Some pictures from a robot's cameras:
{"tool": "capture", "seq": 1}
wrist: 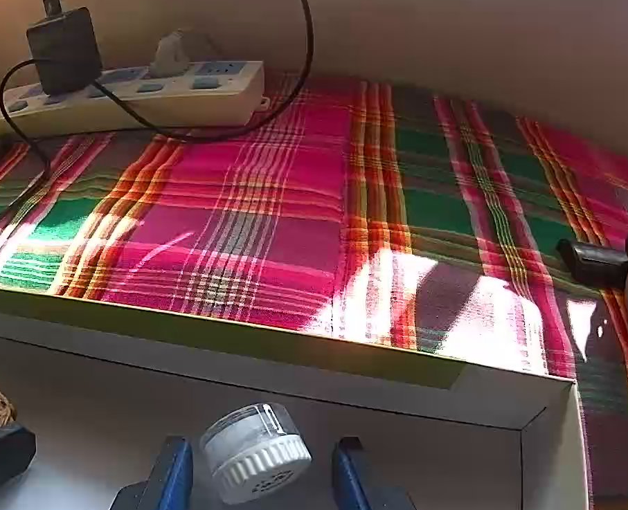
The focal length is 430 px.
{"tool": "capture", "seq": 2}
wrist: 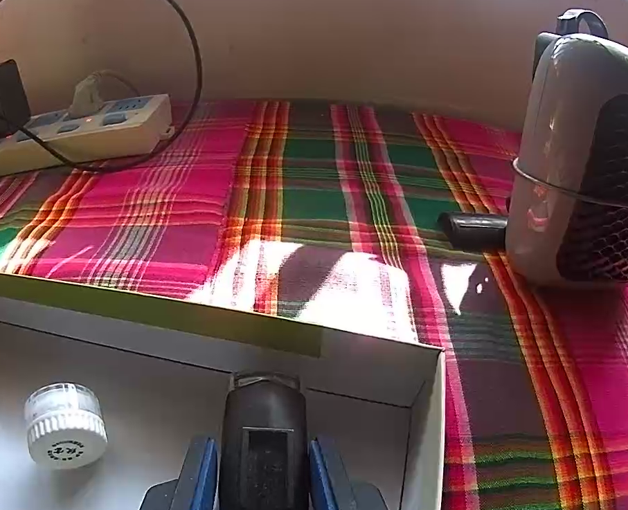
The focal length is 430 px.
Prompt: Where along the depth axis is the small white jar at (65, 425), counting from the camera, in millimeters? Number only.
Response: 102

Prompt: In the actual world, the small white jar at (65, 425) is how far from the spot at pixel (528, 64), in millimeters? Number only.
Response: 457

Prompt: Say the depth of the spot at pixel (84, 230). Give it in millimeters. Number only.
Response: 221

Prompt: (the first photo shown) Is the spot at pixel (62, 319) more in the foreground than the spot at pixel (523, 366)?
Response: yes

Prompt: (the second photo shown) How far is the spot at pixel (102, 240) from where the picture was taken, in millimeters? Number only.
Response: 215

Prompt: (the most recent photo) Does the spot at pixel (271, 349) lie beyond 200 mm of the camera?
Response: no

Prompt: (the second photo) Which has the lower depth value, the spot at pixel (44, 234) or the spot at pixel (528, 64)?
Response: spot at pixel (44, 234)

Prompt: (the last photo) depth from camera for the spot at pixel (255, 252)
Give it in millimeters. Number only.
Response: 205

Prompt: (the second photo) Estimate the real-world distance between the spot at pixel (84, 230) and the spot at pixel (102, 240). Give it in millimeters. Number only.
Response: 18

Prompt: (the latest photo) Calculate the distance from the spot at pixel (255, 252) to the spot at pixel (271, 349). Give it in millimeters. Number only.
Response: 77

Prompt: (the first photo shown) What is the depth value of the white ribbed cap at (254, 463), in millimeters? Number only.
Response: 93

